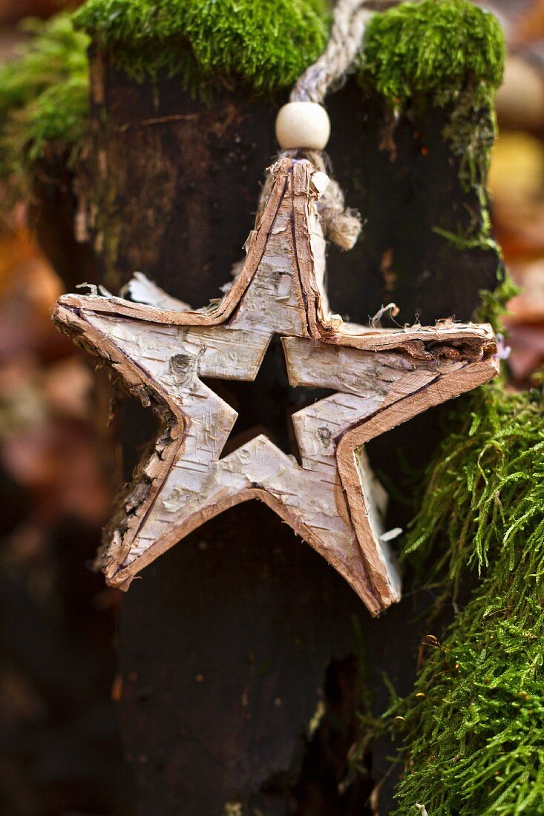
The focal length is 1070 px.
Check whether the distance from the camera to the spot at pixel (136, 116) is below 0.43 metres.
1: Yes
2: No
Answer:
1
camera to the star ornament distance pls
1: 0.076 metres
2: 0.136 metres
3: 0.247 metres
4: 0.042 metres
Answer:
3
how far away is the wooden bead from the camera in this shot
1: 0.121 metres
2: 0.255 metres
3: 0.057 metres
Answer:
2
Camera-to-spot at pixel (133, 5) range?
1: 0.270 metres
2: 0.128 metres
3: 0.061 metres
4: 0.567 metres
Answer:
1
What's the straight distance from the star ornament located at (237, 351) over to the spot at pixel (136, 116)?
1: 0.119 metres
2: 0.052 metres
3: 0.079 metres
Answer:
3
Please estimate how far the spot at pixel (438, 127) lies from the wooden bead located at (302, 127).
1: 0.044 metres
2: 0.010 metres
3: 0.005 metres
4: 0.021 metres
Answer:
1
